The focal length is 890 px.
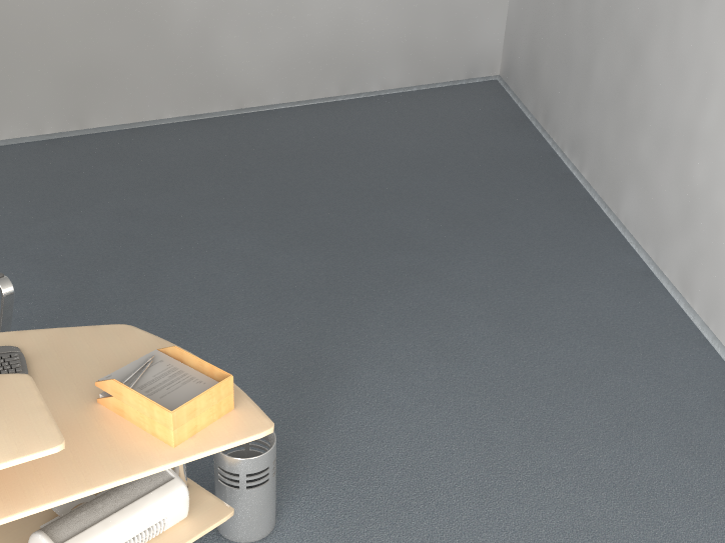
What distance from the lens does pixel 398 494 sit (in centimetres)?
326

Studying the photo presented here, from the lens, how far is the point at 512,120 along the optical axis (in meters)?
7.32

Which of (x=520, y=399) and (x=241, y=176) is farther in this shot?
(x=241, y=176)

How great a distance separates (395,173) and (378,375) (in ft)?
8.11

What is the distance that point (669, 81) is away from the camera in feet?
16.1

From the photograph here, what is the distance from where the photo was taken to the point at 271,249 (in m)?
5.00

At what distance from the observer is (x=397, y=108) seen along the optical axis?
7.44 metres

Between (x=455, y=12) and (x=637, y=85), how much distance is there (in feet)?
9.56

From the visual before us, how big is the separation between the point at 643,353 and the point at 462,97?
13.5 feet

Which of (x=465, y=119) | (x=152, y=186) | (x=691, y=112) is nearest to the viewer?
(x=691, y=112)

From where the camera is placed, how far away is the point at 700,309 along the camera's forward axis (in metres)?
4.51

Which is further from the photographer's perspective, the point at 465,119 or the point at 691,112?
the point at 465,119

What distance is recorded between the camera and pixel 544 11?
7.10 m

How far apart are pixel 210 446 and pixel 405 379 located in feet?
5.62

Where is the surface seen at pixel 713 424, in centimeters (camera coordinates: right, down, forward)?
(149, 65, 376)

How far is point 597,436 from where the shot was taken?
11.9ft

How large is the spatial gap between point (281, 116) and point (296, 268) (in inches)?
103

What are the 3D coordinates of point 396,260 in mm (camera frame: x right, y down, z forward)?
(187, -61, 4961)

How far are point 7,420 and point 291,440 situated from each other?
1.53 metres

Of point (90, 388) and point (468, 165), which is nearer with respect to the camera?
point (90, 388)

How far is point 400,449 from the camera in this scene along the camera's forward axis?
3496 millimetres

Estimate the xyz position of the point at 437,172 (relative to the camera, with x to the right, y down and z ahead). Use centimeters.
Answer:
(52, -69, 619)

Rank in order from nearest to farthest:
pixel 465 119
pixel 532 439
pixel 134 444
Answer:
pixel 134 444
pixel 532 439
pixel 465 119
